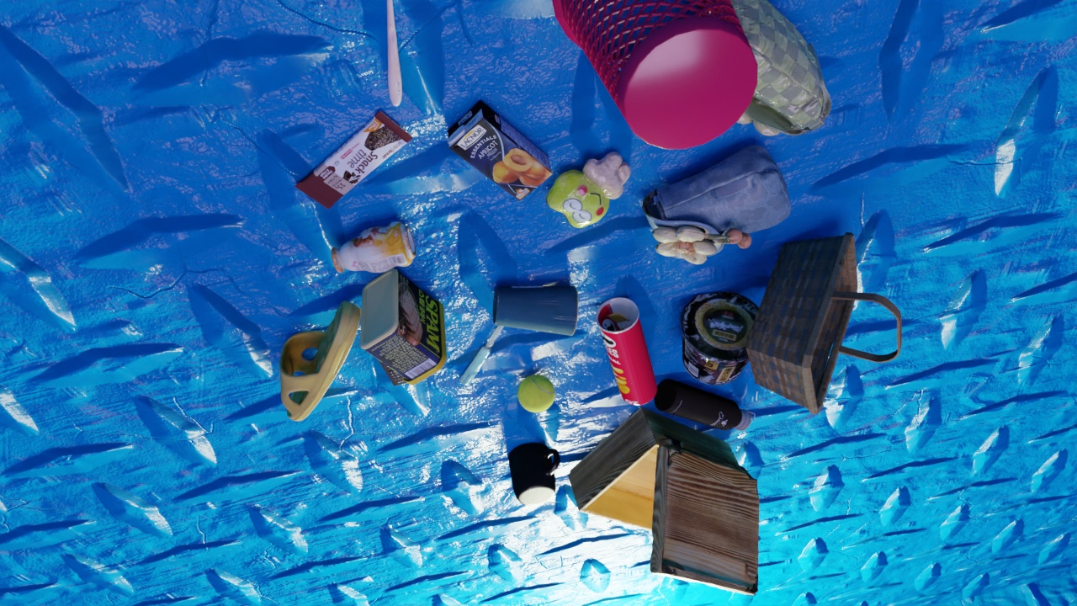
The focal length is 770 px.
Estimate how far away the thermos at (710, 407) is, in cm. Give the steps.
Edges: (656, 392), (750, 423)
Real size across the line of sight ≈ 18.7 cm
Apparent size = √((750 − 656)² + (423 − 392)²) = 99 px
Depth = focal length × real size / apparent size = 770 × 18.7 / 99 = 145.4 cm
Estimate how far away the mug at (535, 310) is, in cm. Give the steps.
Edges: (493, 305), (577, 311)
Real size across the line of sight ≈ 12.8 cm
Apparent size = √((577 − 493)² + (311 − 305)²) = 84 px
Depth = focal length × real size / apparent size = 770 × 12.8 / 84 = 117.3 cm
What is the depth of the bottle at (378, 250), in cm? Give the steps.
Edges: (332, 261), (413, 240)
Real size across the line of sight ≈ 11.4 cm
Apparent size = √((413 − 332)² + (261 − 240)²) = 84 px
Depth = focal length × real size / apparent size = 770 × 11.4 / 84 = 104.5 cm
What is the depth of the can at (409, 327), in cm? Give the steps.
Edges: (397, 269), (397, 385)
Real size across the line of sight ≈ 16.6 cm
Apparent size = 385 − 269 = 116 px
Depth = focal length × real size / apparent size = 770 × 16.6 / 116 = 110.2 cm
